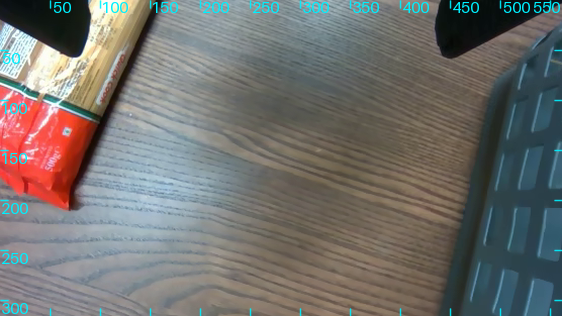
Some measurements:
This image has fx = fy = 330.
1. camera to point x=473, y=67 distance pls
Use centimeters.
Close to 28.3 centimetres.
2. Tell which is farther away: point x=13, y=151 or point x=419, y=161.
The more distant is point x=419, y=161.
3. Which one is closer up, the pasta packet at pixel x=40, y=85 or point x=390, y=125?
The pasta packet at pixel x=40, y=85, I think.
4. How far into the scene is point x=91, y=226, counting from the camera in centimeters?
It's about 23.7 centimetres away.
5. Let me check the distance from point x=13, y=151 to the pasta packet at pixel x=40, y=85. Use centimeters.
About 4.8 centimetres.
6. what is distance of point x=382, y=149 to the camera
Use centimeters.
Around 26.7 centimetres.
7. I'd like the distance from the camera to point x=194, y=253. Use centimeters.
The camera is 24.3 centimetres from point x=194, y=253.
